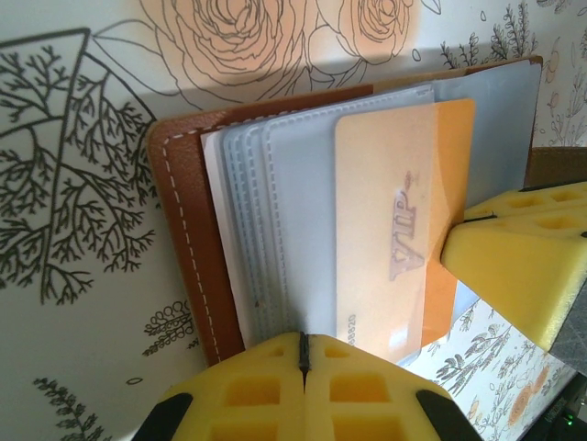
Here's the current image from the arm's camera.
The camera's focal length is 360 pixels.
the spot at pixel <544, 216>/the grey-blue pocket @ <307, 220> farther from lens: spot at pixel <544, 216>
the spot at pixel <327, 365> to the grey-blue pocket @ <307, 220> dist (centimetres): 3.1
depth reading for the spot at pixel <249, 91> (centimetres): 7.7
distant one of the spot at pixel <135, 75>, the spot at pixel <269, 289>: spot at pixel <269, 289>
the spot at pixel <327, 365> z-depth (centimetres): 7.3
